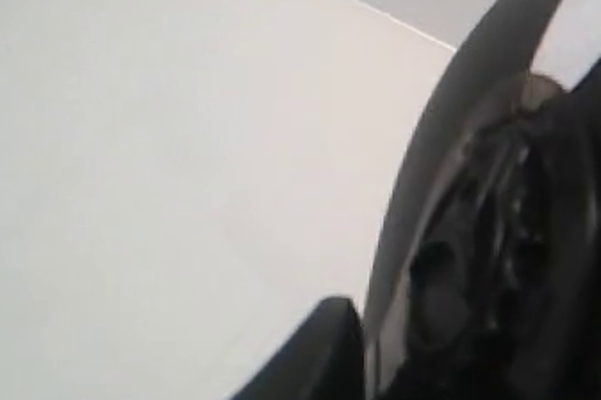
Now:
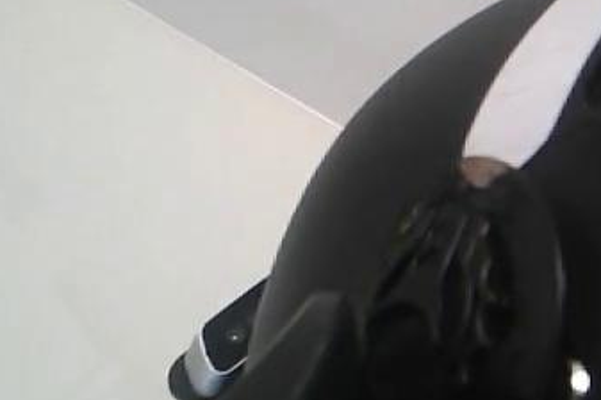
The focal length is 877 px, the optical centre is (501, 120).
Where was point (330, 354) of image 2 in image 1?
on the gripper
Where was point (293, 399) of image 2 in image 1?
on the gripper
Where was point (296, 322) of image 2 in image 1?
on the gripper
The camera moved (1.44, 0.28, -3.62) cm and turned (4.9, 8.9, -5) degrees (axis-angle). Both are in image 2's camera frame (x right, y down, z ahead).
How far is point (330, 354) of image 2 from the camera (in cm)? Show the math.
In image 1: it moves with the camera, so can't triangulate
Depth by eye ~ 9.6 cm
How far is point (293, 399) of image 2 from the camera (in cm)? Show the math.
In image 1: it moves with the camera, so can't triangulate
Depth by eye ~ 8.7 cm
